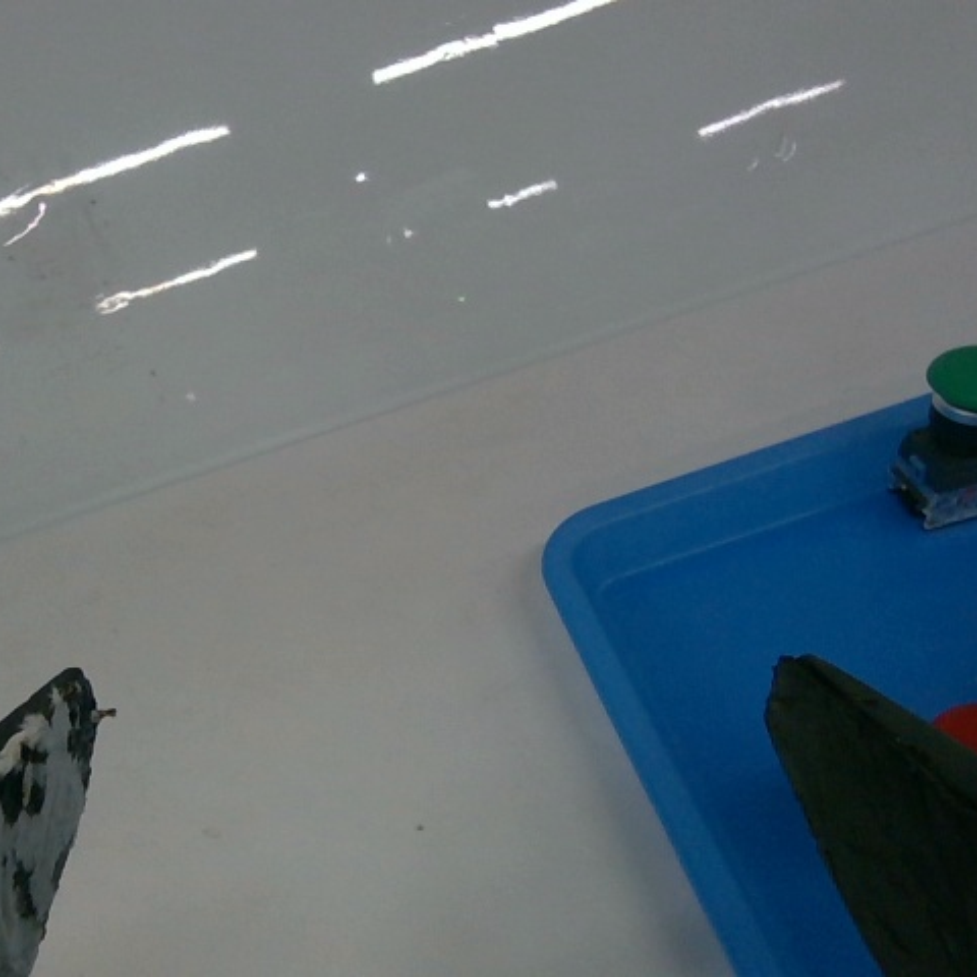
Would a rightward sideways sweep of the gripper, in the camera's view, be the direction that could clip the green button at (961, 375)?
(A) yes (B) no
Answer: (A)
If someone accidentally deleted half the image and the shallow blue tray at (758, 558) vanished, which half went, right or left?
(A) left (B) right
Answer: (B)
